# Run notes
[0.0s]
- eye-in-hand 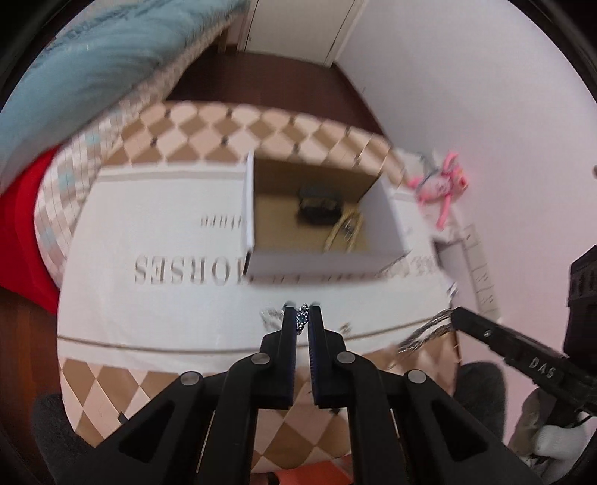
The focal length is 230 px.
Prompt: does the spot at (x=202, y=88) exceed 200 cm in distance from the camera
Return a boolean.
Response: false

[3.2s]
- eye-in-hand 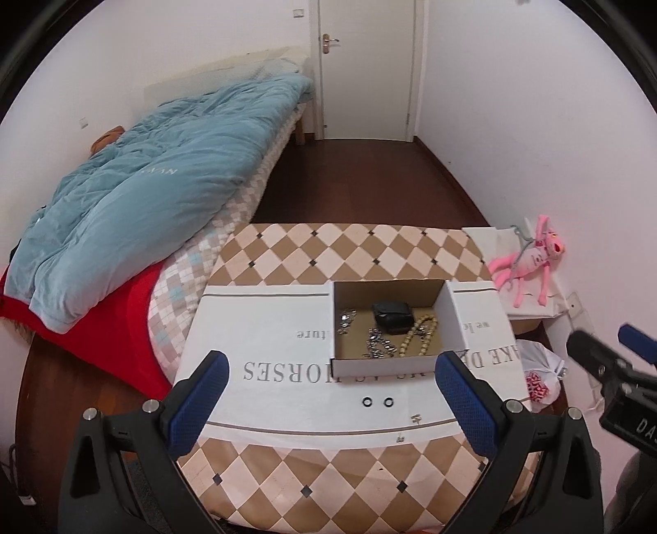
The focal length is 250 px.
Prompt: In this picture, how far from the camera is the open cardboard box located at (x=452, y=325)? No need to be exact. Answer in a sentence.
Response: In camera coordinates, the open cardboard box located at (x=452, y=325) has a depth of 33 cm.

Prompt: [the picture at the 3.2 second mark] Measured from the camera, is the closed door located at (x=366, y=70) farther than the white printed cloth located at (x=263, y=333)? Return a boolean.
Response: true

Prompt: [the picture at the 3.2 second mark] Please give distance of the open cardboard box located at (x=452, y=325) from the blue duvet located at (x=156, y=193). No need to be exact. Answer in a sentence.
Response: The open cardboard box located at (x=452, y=325) and the blue duvet located at (x=156, y=193) are 57 cm apart.

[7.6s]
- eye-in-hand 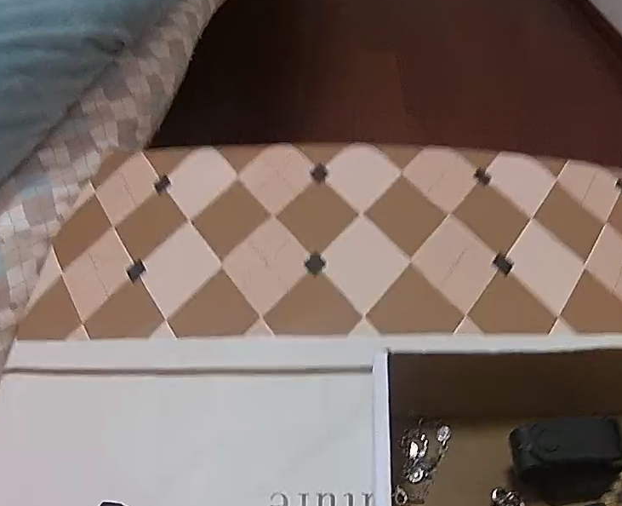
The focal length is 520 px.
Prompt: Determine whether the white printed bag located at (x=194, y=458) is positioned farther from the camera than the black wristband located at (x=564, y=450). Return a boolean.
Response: true

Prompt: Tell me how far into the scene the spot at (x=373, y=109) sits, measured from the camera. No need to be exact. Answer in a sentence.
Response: From the lens, the spot at (x=373, y=109) is about 120 cm away.

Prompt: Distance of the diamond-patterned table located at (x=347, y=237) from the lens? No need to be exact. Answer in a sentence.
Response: The distance between the lens and the diamond-patterned table located at (x=347, y=237) is 34 cm.

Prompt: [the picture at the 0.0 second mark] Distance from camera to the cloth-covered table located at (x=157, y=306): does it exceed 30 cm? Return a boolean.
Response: false

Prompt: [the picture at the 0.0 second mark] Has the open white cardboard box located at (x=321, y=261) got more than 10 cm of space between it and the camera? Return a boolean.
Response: true

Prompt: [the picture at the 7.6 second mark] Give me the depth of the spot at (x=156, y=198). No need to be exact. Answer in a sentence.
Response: The distance from the camera to the spot at (x=156, y=198) comes out to 38 cm.

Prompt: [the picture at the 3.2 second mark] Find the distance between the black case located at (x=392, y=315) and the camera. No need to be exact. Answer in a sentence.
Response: From the look of it, the black case located at (x=392, y=315) is 34 cm from the camera.

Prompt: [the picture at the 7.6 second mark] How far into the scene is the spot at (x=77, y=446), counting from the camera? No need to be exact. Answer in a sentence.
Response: The distance from the camera to the spot at (x=77, y=446) is 26 cm.

